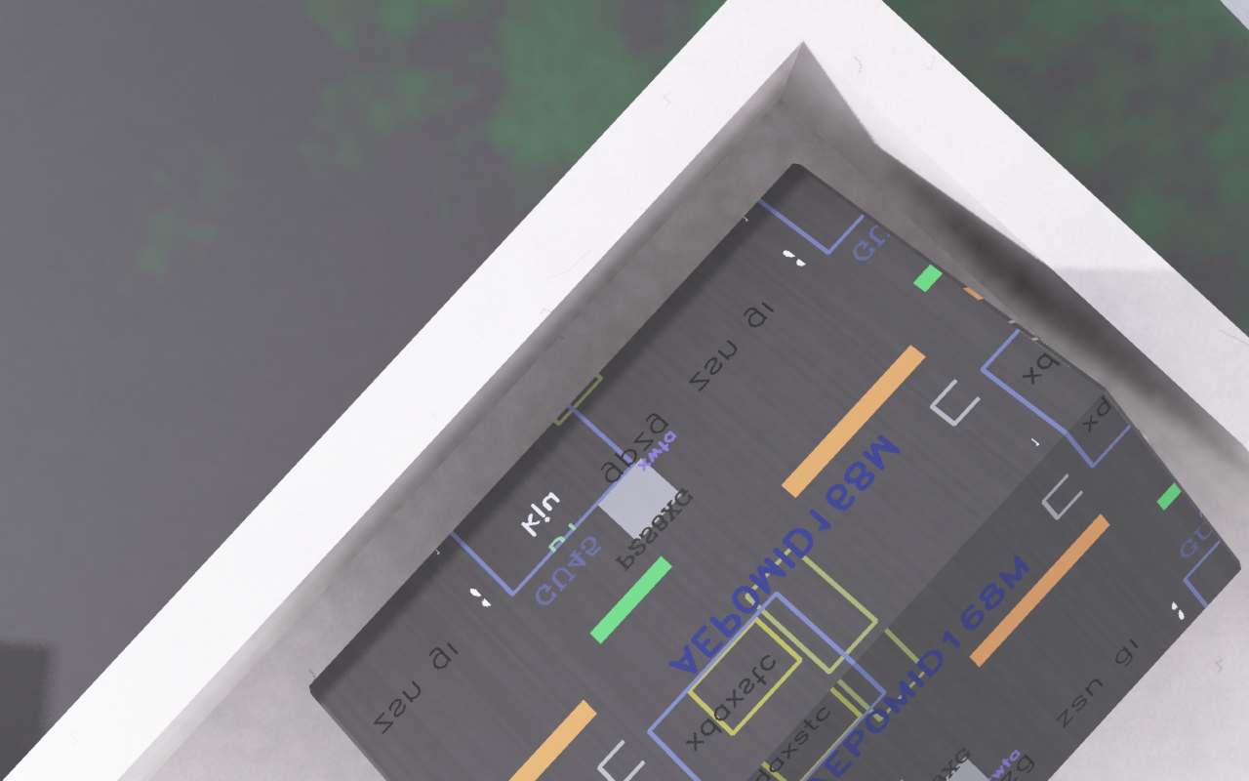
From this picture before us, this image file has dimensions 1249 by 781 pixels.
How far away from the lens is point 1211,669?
0.563 meters

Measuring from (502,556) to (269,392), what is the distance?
0.080 metres

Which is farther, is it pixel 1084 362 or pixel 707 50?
pixel 1084 362

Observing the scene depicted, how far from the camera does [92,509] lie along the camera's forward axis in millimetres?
567

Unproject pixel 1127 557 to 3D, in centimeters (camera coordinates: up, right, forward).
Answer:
(-2.7, 8.1, 49.0)

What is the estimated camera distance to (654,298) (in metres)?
0.566

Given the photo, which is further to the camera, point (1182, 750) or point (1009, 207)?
point (1182, 750)

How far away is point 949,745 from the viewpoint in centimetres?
48.8

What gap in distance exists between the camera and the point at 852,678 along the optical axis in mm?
464

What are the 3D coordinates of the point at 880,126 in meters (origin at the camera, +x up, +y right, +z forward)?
(0.044, 0.043, 0.506)

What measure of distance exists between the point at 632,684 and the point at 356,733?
2.08 inches

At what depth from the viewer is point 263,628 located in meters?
0.503

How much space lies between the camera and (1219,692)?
56.3 cm

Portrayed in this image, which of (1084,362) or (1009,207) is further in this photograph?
(1084,362)

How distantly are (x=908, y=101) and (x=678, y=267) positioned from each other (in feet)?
0.274

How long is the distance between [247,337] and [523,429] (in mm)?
55

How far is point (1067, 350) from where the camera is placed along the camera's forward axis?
55.2 cm

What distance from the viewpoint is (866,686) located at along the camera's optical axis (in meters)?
0.468

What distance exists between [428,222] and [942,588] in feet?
0.484

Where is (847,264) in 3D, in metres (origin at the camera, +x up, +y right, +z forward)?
(0.021, 0.037, 0.503)

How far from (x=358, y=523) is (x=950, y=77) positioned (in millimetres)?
122
